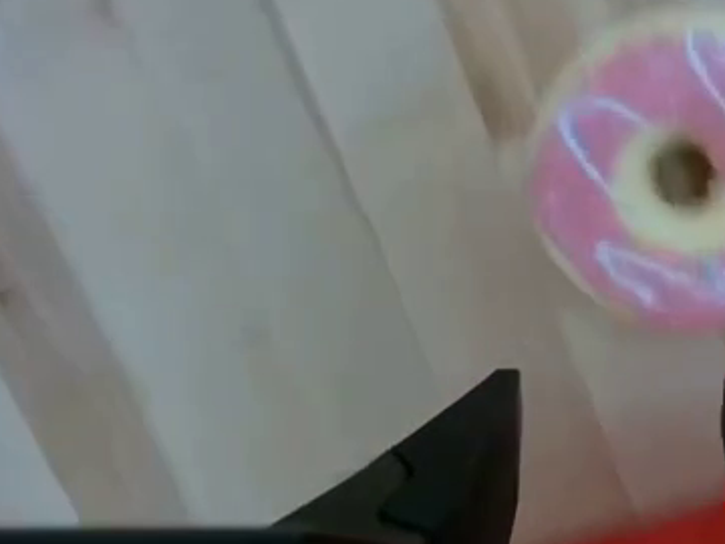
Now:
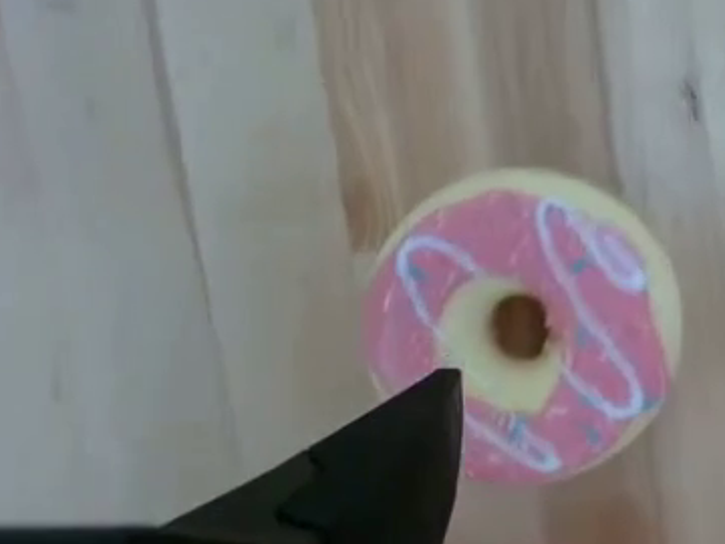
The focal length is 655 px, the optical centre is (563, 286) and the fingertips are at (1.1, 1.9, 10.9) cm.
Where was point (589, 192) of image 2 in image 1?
out of view
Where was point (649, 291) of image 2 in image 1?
out of view
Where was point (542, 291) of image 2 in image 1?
[704, 128]
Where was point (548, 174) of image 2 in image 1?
[682, 13]
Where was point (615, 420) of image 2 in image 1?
out of view
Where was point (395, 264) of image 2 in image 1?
[559, 131]
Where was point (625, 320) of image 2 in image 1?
out of view
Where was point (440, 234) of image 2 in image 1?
[596, 92]
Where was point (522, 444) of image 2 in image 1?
[717, 283]
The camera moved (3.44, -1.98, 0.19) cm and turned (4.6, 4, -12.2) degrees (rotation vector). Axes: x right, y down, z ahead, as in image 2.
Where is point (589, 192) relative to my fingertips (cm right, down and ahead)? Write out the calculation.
In image 1: out of view, so can't triangulate
Depth by eye: about 16.7 cm
Right of the camera = (x - centre x) * depth / focal length = (589 - 563) * 16.7 / 655 = 0.7 cm
Down from the camera = (y - centre y) * depth / focal length = (192 - 286) * 16.7 / 655 = -2.4 cm
From the fingertips = (right, down, depth) - fingertips = (0.7, -2.4, 16.7) - (1.1, 1.9, 10.9) = (-0.4, -4.3, 5.8) cm
Between the fingers? no
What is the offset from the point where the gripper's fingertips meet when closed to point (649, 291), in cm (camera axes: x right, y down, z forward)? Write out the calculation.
In image 1: out of view, so can't triangulate
Depth by eye: about 15.9 cm
Right of the camera = (x - centre x) * depth / focal length = (649 - 563) * 15.9 / 655 = 2.1 cm
Down from the camera = (y - centre y) * depth / focal length = (291 - 286) * 15.9 / 655 = 0.1 cm
From the fingertips = (right, down, depth) - fingertips = (2.1, 0.1, 15.9) - (1.1, 1.9, 10.9) = (1.0, -1.8, 5.0) cm
Between the fingers? no
